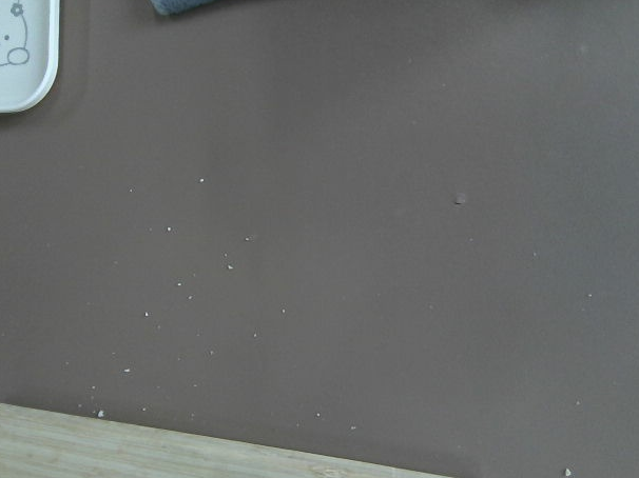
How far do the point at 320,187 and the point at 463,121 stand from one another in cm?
9.1

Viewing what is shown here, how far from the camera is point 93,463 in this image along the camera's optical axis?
0.308 m

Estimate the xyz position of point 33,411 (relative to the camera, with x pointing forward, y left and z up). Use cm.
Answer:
(32.8, 19.5, -11.7)

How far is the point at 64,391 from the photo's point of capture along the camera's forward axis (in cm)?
33.3

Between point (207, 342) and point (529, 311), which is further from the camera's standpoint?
point (207, 342)

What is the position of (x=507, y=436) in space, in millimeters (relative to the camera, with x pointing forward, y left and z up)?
(273, -105, -111)

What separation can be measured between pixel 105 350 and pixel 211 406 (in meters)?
0.083

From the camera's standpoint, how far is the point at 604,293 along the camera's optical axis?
10.38 inches

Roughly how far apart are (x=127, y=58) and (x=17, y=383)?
0.787ft

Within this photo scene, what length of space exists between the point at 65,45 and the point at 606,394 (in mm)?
403

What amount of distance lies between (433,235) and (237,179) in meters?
0.126

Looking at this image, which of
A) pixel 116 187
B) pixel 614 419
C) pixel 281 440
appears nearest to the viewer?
pixel 614 419

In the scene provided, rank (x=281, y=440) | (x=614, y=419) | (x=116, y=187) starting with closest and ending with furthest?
(x=614, y=419)
(x=281, y=440)
(x=116, y=187)

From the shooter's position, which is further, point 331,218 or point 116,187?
point 116,187

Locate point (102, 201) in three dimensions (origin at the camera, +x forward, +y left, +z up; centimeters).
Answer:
(32.9, 14.7, 2.5)

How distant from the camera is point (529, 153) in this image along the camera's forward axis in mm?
272

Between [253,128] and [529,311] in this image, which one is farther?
[253,128]

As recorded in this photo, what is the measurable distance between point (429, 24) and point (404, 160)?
8.0 centimetres

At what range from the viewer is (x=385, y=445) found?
0.287 metres

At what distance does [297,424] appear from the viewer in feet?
0.978

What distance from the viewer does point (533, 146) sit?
0.272 meters

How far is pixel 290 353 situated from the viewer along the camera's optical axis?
0.984 ft

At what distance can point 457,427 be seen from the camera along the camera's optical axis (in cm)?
27.9
